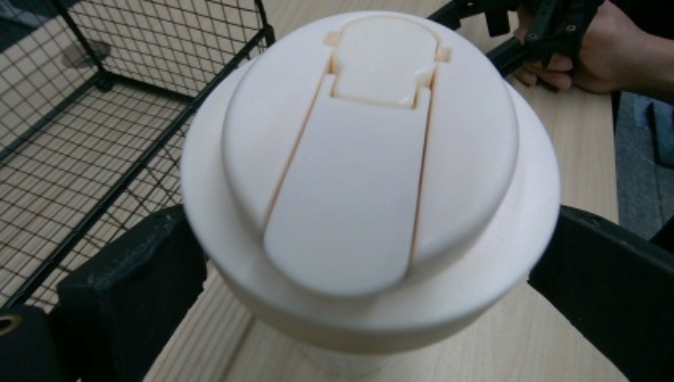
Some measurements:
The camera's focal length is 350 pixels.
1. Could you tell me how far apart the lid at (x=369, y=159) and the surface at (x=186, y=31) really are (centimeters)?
42.0 cm
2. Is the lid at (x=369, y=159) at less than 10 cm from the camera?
yes
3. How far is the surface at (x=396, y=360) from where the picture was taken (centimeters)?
20.6 cm
